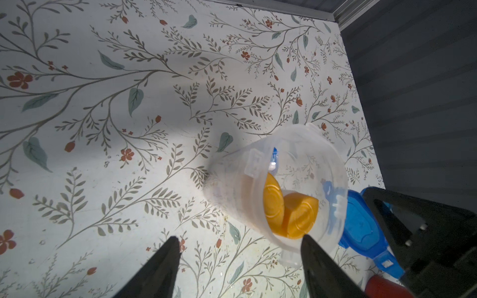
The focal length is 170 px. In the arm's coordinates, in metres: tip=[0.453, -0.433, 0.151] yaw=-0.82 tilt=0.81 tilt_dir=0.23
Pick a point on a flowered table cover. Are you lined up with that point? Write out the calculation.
Flowered table cover: pixel (141, 87)
Going straight down, the gripper lands at: (190, 214)
Gap right in the image ≈ -0.065 m
Gap up in the image ≈ 0.139 m
Image right, in the arm's axes = (cos(yaw), sin(yaw)) = (cos(-0.82), sin(-0.82)) = (0.682, -0.731)
Image up, in the arm's axes = (-sin(yaw), cos(yaw)) = (0.731, 0.682)
Move = gap right * image right + gap up * image up = -0.065 * (0.682, -0.731) + 0.139 * (0.731, 0.682) = (0.057, 0.142) m
Goal = tip + move = (0.453, -0.433) + (0.057, 0.142) = (0.510, -0.291) m
Length of the move = sqrt(0.057^2 + 0.142^2) = 0.153 m
Lined up (within 0.02 m)? 0.153 >= 0.02, so no
